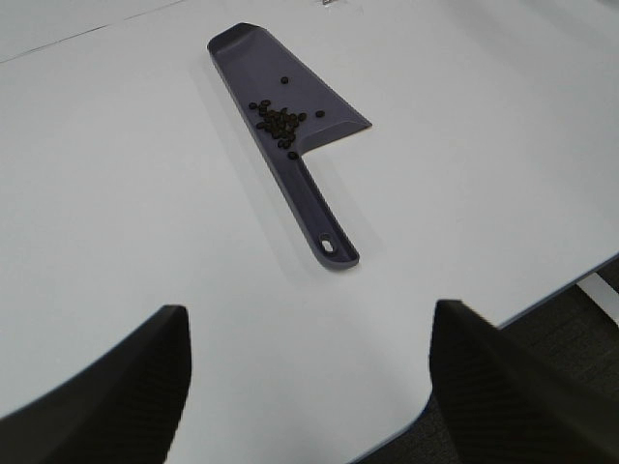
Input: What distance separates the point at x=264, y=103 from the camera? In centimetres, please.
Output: 50.1 centimetres
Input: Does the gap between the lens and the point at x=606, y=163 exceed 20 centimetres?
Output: Yes
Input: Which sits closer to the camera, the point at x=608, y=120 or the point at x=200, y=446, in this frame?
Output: The point at x=200, y=446
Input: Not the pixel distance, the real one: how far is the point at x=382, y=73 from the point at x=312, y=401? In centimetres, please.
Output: 34.6 centimetres
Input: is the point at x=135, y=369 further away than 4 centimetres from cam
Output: Yes
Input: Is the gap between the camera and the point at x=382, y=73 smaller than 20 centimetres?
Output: No
